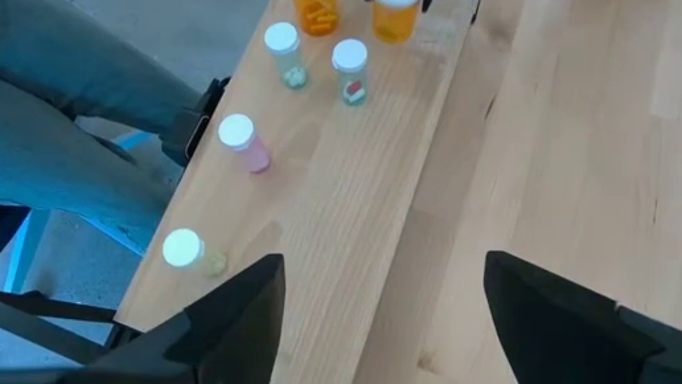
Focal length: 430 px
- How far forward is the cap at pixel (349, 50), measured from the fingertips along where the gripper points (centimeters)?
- approximately 25.5 centimeters
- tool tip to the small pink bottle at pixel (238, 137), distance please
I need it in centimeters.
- approximately 23.5 centimeters
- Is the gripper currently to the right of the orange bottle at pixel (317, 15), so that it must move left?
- yes
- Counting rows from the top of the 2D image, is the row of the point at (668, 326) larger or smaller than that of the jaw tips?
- larger
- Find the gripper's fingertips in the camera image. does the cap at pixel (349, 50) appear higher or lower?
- higher
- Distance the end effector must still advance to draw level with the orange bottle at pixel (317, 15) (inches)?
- approximately 12.8 inches
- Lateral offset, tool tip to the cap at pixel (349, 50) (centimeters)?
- left: 1.4 centimeters
